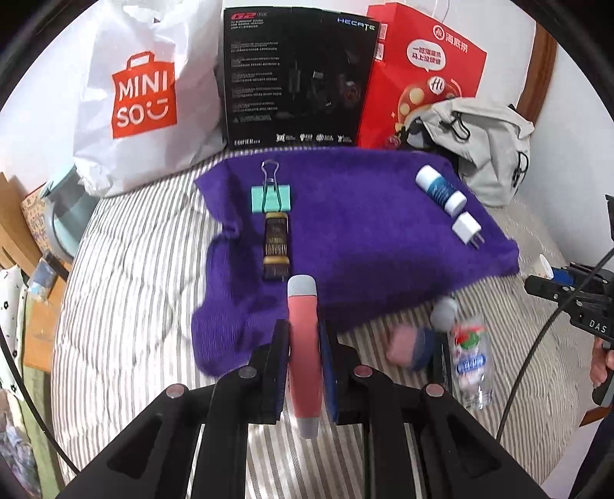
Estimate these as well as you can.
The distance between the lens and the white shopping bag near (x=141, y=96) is 16.2 centimeters.
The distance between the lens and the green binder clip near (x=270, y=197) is 24.1 centimeters.
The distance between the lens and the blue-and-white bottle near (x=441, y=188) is 26.6 centimeters.
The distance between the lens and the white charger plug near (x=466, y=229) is 23.9 centimeters.
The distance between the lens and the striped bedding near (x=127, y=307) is 17.8 centimeters.
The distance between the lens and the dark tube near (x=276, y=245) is 21.1 centimeters.
